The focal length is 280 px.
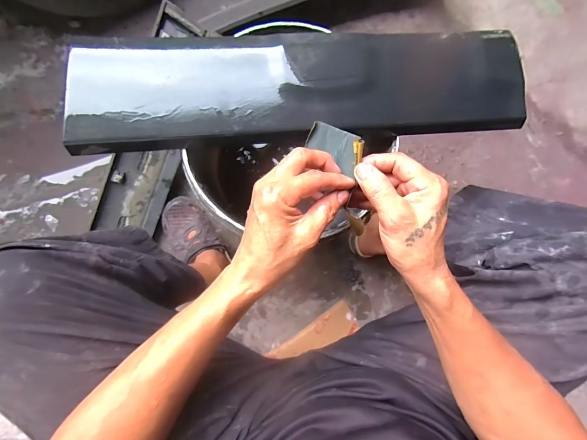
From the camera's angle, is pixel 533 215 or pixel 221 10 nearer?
pixel 533 215

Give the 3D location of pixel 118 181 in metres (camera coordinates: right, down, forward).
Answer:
(-0.400, -0.089, 0.645)

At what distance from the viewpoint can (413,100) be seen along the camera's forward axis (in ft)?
1.266

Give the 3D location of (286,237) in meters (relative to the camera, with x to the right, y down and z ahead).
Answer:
(-0.006, 0.015, 0.247)

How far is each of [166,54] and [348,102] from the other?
23.7 centimetres

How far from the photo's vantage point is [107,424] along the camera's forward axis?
0.741ft

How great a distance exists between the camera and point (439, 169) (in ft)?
2.677

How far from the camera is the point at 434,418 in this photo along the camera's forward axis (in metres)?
0.332

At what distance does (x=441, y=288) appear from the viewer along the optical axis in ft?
0.863

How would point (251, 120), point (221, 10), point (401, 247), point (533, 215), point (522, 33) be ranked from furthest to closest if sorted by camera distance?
point (522, 33) → point (221, 10) → point (533, 215) → point (251, 120) → point (401, 247)

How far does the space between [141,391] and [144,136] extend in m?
0.270

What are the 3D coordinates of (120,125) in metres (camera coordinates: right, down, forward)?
(-0.207, -0.113, 0.337)

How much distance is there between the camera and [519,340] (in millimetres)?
355

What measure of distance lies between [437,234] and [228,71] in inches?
12.14

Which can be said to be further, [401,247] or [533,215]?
[533,215]

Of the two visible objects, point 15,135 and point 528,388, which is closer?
point 528,388

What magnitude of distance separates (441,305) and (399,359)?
18.8cm

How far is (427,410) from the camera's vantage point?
334 mm

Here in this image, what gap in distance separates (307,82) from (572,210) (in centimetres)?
40.9

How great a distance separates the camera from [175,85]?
349 millimetres

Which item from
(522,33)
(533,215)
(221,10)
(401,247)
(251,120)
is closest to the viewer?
(401,247)

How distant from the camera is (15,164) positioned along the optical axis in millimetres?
690

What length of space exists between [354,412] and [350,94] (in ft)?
1.222
